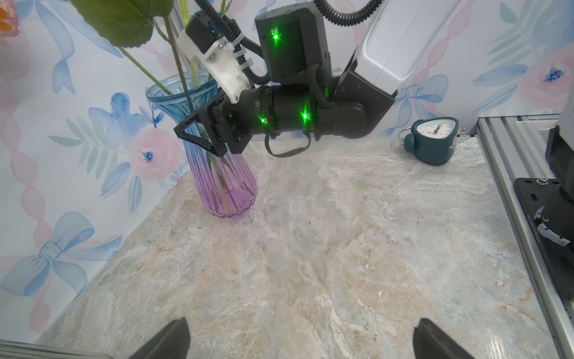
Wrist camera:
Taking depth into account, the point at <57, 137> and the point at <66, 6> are 21.6 cm apart.
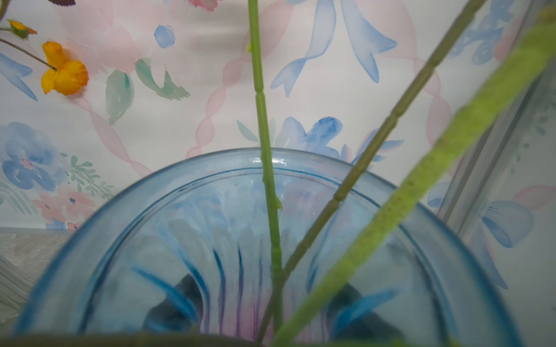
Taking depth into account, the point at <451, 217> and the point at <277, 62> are 36.9 cm apart.
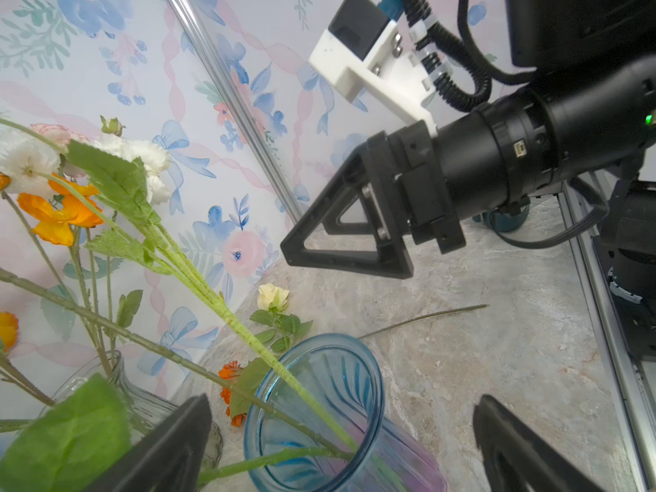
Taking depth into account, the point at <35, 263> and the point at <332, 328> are 50.1 cm apart.
